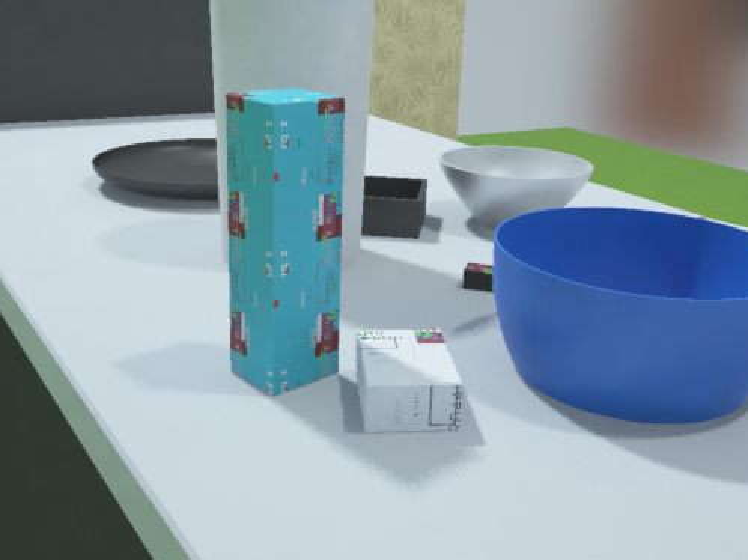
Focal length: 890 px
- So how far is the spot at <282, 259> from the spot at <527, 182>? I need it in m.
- 0.289 meters.
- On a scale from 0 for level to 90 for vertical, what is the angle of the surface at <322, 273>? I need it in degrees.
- 90°.
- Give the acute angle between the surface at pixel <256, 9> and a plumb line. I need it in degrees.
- 1°.
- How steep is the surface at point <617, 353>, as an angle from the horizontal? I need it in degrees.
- 81°.
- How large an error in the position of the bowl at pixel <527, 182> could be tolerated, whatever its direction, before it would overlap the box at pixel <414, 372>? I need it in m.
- 0.228 meters.
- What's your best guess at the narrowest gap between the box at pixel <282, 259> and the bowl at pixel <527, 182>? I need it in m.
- 0.236 meters.
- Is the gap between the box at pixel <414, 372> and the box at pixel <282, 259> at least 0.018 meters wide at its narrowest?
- No.
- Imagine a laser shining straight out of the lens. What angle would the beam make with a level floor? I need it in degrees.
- 20°.
